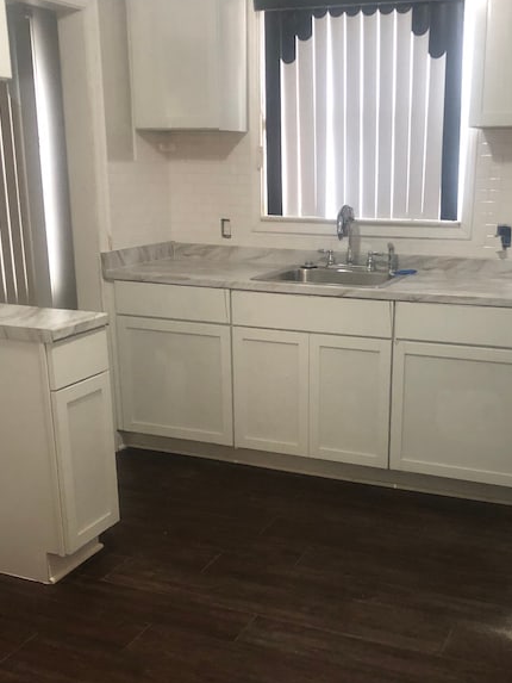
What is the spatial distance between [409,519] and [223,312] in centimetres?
128

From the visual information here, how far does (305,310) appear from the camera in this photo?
12.0ft

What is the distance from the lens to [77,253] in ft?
13.5

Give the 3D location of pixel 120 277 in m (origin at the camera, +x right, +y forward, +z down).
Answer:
(-0.65, 4.02, -0.31)

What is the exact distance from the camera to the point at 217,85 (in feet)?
13.0

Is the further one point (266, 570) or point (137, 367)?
point (137, 367)

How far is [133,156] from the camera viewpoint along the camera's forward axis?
166 inches

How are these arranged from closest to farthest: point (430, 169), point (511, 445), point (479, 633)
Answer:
point (479, 633) < point (511, 445) < point (430, 169)

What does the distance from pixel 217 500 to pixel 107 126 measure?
1856 millimetres

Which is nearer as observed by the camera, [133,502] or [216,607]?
[216,607]

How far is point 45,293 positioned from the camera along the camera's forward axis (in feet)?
14.6

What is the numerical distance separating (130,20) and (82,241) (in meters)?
1.08

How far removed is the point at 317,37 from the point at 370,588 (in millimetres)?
2668

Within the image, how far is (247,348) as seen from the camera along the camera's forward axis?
3.82 meters

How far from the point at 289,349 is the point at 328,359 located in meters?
0.19

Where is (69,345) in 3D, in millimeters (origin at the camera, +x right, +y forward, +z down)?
(-632, 2812, 15)

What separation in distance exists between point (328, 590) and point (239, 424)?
49.4 inches

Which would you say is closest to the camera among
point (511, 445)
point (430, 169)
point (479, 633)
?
point (479, 633)

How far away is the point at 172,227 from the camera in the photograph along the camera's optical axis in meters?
4.56

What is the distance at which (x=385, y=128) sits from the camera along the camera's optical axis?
399 cm

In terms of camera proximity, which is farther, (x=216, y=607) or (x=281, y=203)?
(x=281, y=203)

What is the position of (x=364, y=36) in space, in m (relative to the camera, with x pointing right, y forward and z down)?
(0.52, 3.94, -1.44)

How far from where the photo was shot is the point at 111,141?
4047mm
